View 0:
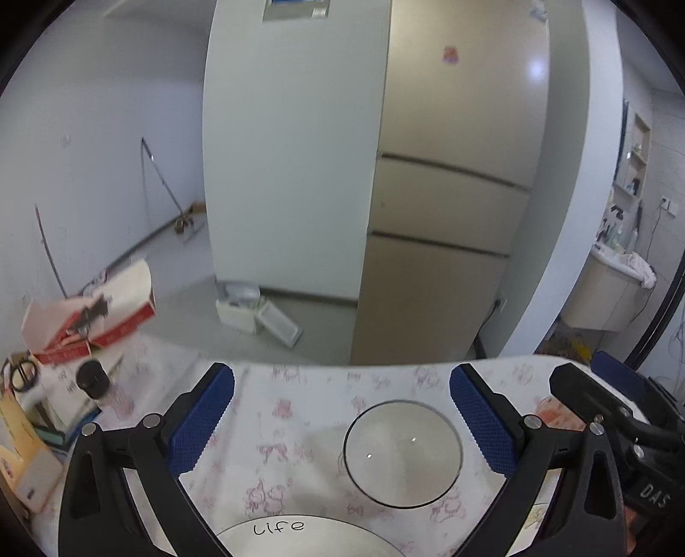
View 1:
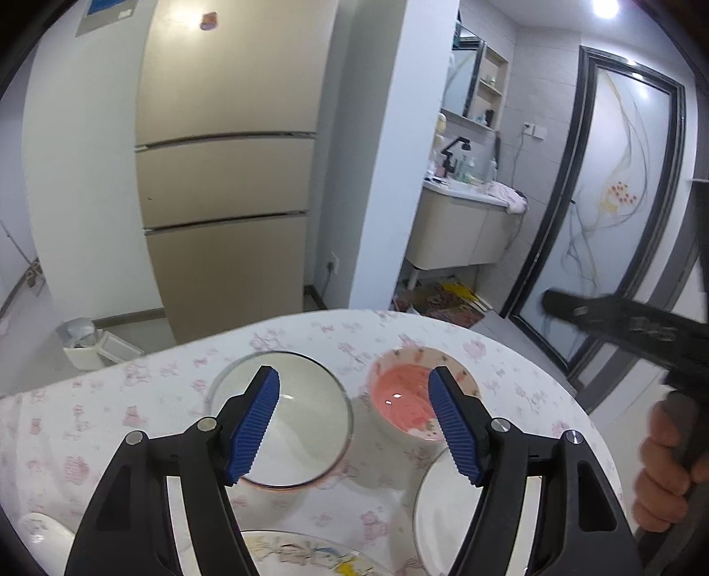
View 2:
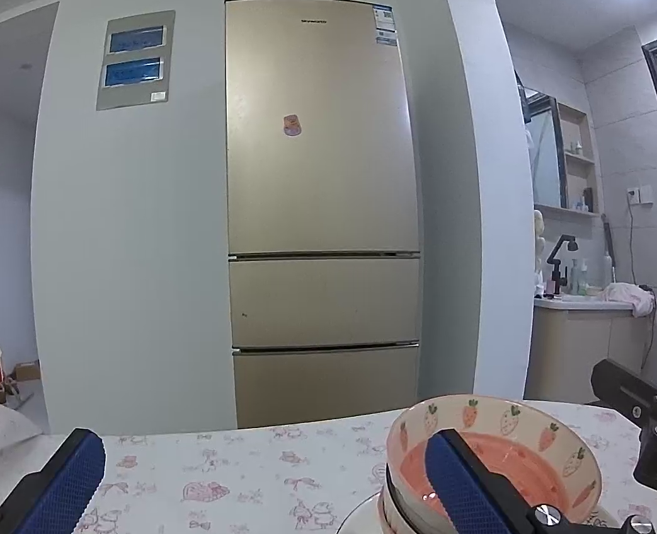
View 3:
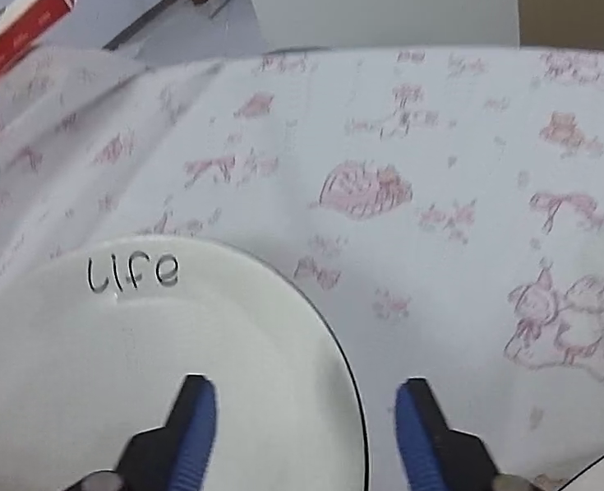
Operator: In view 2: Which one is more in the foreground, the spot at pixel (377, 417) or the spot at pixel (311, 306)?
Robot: the spot at pixel (377, 417)
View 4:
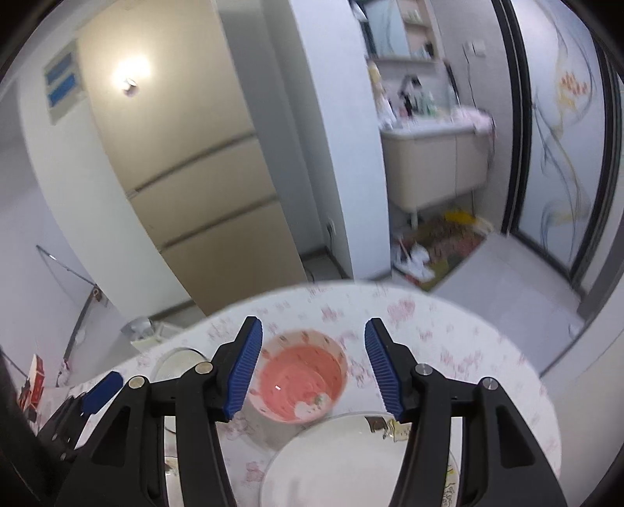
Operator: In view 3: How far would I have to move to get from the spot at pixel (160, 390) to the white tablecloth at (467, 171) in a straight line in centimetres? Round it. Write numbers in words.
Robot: seventeen centimetres
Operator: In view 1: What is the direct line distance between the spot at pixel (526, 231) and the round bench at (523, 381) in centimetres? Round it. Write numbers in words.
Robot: one hundred fifty-four centimetres
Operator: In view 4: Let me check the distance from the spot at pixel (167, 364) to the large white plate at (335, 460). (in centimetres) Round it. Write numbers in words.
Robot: twenty-four centimetres
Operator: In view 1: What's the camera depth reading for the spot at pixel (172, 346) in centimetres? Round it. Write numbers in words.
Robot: one hundred sixteen centimetres
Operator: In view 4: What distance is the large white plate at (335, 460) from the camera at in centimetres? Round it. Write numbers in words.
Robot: twenty centimetres
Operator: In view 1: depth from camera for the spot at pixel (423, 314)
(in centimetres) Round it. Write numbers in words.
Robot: one hundred sixty-eight centimetres
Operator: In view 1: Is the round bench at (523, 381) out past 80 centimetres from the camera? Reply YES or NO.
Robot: NO
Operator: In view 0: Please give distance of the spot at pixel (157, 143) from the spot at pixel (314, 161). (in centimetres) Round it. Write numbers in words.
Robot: two hundred nine centimetres
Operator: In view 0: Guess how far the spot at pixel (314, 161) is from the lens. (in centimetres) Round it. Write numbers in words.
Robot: one hundred eighteen centimetres
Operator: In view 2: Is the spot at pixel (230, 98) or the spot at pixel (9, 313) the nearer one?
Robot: the spot at pixel (230, 98)
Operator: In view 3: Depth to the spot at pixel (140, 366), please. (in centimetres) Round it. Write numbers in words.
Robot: twenty centimetres
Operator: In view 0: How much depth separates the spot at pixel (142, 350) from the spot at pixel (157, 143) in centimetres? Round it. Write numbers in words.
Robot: one hundred sixty-two centimetres
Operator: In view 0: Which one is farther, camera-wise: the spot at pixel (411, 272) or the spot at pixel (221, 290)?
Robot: the spot at pixel (221, 290)
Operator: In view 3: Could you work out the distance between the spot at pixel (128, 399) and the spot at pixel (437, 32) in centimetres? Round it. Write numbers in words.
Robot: one hundred forty-nine centimetres
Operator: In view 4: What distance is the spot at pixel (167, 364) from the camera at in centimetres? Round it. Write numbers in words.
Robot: twenty-six centimetres
